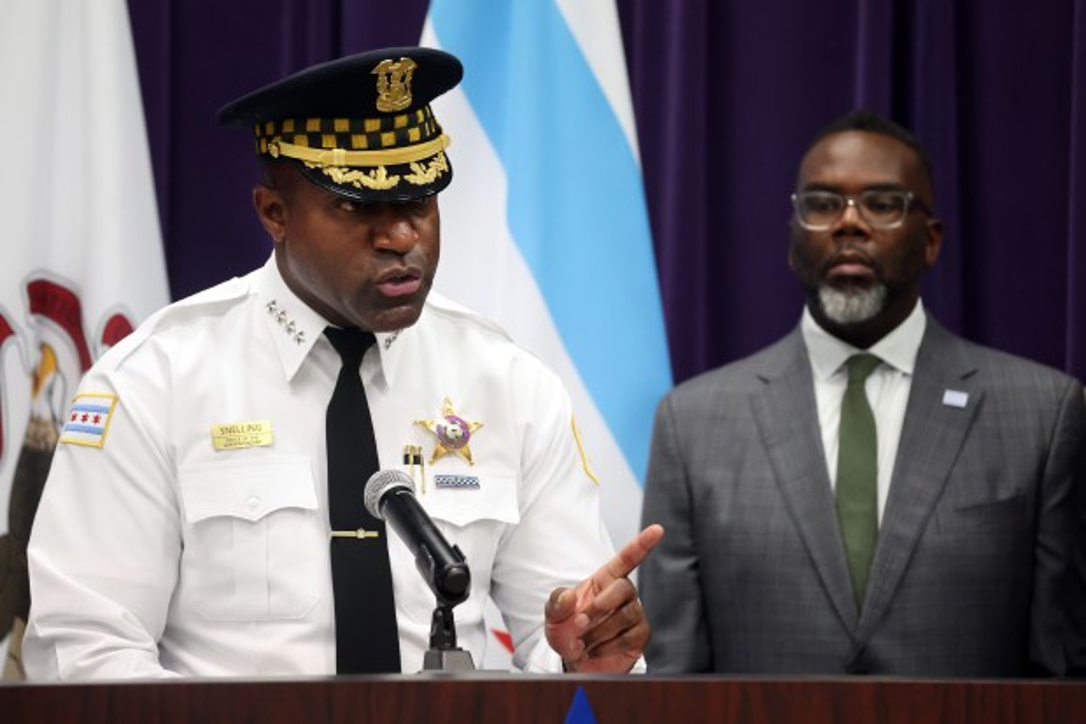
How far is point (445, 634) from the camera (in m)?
3.350
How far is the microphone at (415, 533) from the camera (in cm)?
338.7
